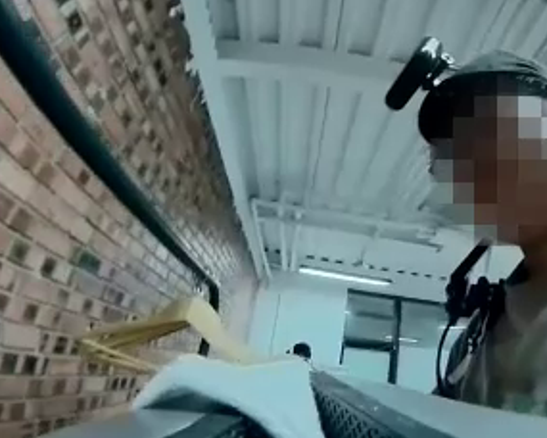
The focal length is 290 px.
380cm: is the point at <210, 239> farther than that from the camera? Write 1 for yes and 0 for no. 0
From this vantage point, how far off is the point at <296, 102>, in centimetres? 186.1cm
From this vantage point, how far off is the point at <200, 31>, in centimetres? 116.1cm
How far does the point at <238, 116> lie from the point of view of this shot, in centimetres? 207.5cm
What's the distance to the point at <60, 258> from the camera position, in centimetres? 65.9cm
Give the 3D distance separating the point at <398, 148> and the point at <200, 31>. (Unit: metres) 1.543m
